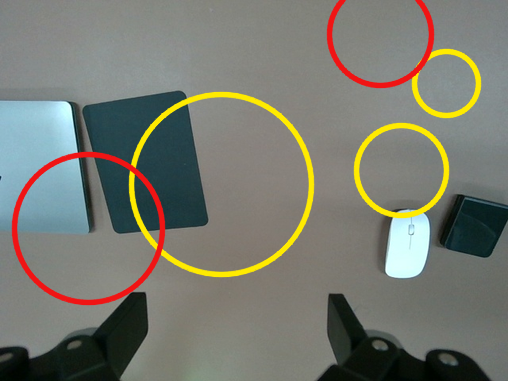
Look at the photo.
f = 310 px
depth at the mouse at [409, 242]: 449 mm
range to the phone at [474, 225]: 449 mm
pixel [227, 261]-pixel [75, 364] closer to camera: pixel [75, 364]
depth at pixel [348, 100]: 430 mm
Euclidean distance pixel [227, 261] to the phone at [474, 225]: 379 mm
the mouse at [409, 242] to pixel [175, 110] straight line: 394 mm
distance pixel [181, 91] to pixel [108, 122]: 124 mm
